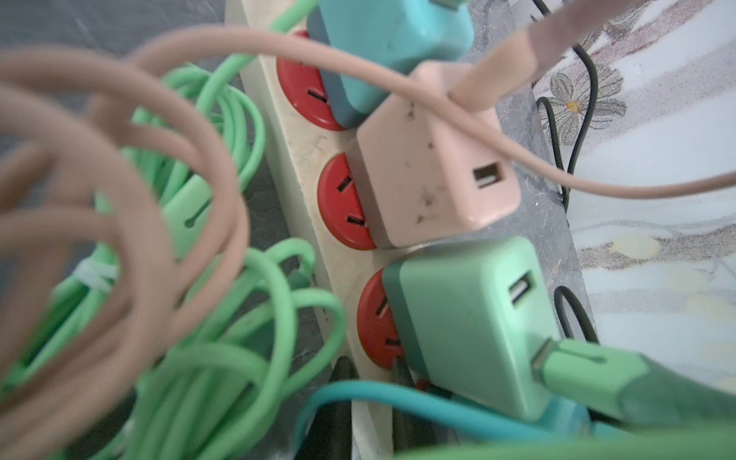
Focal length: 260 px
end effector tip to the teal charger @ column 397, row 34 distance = 10.3cm
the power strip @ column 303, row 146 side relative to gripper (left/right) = Left
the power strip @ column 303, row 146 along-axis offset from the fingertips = 2.8cm
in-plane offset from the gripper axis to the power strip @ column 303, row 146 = Left: 2.4cm, then up: 7.1cm
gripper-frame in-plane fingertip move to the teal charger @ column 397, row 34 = Right: 0.6cm, then up: 10.0cm
